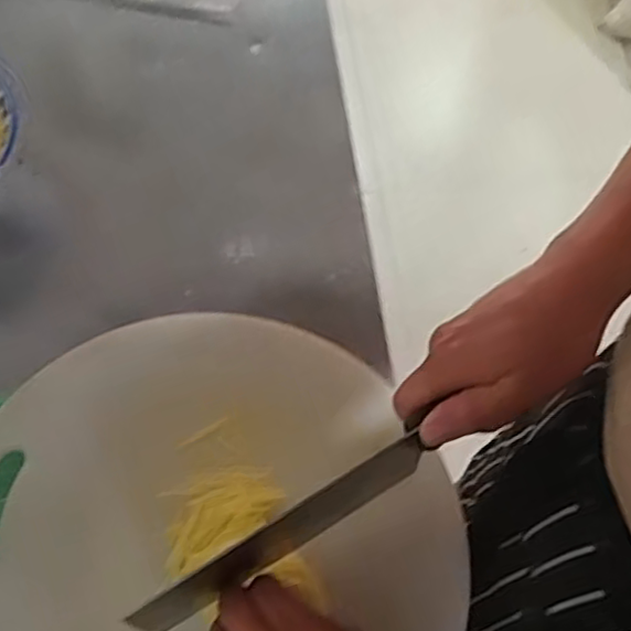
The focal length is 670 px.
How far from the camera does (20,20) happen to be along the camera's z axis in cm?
70.0

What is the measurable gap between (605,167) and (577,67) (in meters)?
0.308

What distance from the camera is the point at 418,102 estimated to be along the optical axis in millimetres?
1999

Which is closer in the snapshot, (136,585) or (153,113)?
(136,585)

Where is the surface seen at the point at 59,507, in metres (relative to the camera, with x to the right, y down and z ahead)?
(-0.188, 0.140, 0.457)

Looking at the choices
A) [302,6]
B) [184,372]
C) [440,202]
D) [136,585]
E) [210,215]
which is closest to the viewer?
[136,585]

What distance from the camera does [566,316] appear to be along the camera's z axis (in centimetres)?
36.9

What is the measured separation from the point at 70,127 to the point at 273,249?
9.25 inches

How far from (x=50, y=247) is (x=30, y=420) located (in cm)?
18.7

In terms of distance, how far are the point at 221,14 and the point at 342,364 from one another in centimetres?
43.3

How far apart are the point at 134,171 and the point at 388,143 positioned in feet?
4.423

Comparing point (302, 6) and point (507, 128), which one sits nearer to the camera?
point (302, 6)

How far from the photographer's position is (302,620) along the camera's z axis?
38.0 centimetres

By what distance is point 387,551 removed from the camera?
0.436 meters

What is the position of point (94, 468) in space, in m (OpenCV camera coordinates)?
(-0.168, 0.115, 0.480)

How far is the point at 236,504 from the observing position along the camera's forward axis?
1.525 ft

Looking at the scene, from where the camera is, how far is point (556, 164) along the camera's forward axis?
1920 mm

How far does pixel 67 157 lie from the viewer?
0.639 meters

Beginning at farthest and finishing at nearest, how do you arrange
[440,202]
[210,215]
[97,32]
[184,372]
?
[440,202]
[97,32]
[210,215]
[184,372]

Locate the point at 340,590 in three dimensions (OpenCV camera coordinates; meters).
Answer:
(0.017, 0.185, 0.432)

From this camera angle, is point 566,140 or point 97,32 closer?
point 97,32

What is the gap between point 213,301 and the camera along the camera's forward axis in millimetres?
589

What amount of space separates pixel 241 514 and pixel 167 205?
32.0cm
